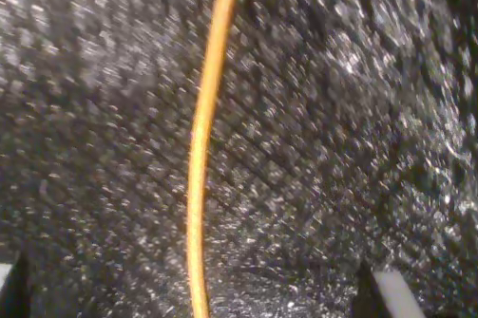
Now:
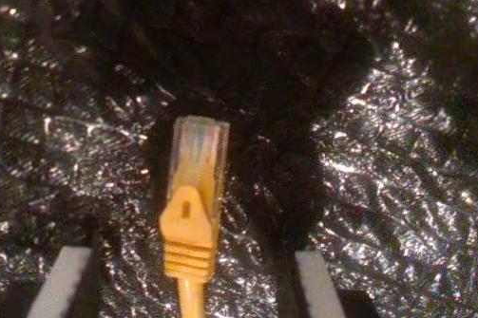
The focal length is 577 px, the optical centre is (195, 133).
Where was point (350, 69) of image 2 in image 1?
out of view
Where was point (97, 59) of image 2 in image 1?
out of view
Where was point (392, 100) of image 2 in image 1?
out of view
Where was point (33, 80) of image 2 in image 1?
out of view
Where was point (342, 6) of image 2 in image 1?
out of view
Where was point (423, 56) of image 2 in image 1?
out of view
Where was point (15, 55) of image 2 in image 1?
out of view
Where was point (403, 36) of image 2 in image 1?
out of view
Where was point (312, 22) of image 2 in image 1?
out of view
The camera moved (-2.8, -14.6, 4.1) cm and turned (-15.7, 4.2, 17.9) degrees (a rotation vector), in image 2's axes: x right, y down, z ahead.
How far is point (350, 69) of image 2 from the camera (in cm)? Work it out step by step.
Match in image 1: out of view, so can't triangulate
Depth ≈ 12.5 cm
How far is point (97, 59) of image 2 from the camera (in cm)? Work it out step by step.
Match in image 1: out of view, so can't triangulate
Depth ≈ 12.0 cm
